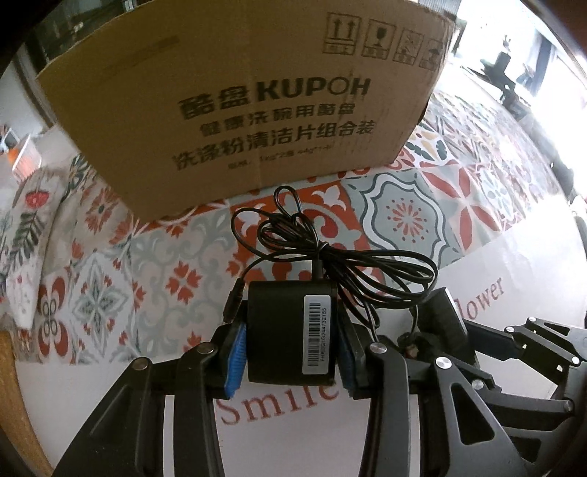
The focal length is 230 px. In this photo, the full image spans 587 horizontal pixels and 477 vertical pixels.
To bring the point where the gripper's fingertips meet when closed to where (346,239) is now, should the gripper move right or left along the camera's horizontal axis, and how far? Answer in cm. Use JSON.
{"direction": "right", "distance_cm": 4.1}

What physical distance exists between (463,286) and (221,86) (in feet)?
0.73

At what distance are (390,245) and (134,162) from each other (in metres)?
0.19

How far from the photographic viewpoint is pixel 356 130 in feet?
0.45

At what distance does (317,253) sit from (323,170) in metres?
0.09

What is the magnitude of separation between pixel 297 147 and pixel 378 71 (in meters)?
0.07

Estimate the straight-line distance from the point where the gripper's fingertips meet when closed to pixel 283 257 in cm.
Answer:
3.9

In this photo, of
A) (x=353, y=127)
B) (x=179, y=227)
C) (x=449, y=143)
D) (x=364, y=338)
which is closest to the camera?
(x=364, y=338)

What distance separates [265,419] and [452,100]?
548 millimetres

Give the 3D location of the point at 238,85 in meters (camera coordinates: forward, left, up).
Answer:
(0.084, 0.025, 0.078)

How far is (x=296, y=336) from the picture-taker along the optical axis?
0.309 feet

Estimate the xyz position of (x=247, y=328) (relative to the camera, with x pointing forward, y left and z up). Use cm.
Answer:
(9.7, 2.0, -3.6)

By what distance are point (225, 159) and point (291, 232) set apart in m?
0.06

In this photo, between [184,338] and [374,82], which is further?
[184,338]

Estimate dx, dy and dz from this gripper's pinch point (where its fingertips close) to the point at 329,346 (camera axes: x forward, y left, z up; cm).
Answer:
(-3.8, -1.7, -0.8)

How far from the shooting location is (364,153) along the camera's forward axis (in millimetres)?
165

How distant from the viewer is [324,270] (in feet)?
0.39

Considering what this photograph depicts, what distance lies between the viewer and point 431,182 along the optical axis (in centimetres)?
19.0

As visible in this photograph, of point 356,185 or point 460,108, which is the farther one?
point 460,108

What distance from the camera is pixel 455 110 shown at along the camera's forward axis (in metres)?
0.27

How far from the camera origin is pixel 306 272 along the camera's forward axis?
0.503 feet

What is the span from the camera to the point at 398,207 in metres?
0.18

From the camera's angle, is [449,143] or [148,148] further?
[449,143]

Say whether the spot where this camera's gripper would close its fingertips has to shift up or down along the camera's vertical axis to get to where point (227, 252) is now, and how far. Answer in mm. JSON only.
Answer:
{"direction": "up", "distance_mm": 32}

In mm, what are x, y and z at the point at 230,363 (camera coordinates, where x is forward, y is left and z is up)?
(71, 21, -41)

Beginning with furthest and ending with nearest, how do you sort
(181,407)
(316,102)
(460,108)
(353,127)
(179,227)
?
(460,108)
(179,227)
(353,127)
(316,102)
(181,407)

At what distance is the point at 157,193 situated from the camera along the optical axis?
0.13m
